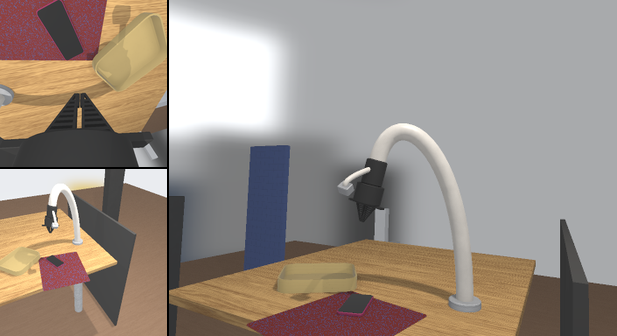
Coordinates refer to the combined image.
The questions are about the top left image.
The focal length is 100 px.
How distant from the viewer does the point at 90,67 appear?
367 mm

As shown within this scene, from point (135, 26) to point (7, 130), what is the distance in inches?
26.59

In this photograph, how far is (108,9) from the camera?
0.867 feet

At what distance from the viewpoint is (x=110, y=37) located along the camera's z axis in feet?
1.023

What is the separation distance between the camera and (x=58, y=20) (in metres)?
0.252

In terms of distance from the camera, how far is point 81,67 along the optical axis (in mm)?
359

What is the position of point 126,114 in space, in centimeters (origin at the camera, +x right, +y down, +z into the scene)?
(29.1, 20.7, 64.7)

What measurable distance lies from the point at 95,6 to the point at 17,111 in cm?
47.8

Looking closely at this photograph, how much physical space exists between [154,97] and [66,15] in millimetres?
647

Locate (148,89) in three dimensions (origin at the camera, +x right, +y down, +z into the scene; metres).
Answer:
(0.369, 0.035, 0.531)

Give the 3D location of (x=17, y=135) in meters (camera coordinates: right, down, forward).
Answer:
(-0.344, 0.273, 0.534)

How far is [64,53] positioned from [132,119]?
694 millimetres

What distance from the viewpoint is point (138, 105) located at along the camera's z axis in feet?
1.991

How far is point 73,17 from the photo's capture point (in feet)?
0.855

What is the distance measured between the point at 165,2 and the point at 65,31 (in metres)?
0.310

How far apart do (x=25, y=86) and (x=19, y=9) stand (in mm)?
230

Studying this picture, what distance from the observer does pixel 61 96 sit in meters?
0.426

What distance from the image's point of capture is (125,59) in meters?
0.372
